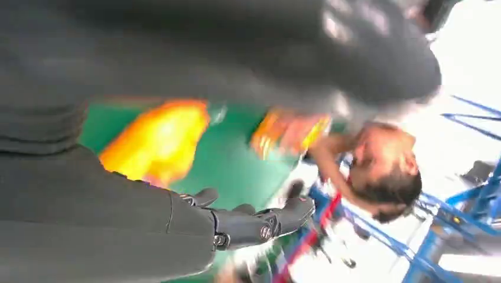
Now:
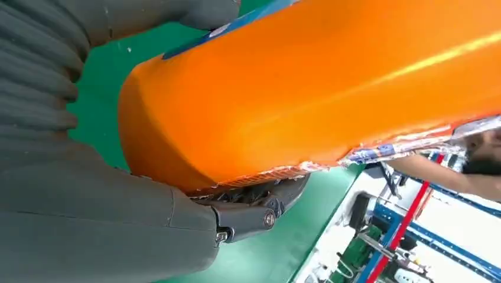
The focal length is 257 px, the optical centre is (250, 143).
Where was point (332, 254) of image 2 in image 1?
hidden
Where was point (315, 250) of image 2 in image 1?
hidden
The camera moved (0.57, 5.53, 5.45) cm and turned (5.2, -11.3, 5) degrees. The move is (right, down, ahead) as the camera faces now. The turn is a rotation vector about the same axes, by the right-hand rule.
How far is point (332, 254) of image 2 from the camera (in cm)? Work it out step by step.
Match in image 1: hidden, so can't triangulate
Depth by eye: about 98.2 cm
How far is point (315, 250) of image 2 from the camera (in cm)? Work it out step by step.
Match in image 1: hidden, so can't triangulate
Depth by eye: about 87.9 cm
